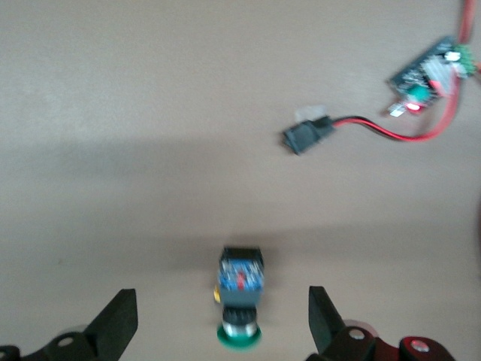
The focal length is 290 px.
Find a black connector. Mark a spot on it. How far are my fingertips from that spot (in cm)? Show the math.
Where the fingertips would meet: at (224, 293), depth ≈ 16.4 cm
Black connector: at (308, 133), depth ≈ 22.0 cm
Forward = object depth - fingertip depth = 22.0 - 16.4 = 5.6 cm
Right of the fingertips ≈ 6.0 cm
Down from the fingertips ≈ -10.0 cm
Straight-line distance = sqrt(forward^2 + right^2 + down^2) = sqrt(5.6^2 + 6.0^2 + (-10.0)^2) = 12.9 cm
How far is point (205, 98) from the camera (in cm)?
22.7
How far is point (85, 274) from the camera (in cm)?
26.0
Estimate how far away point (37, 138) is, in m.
0.237
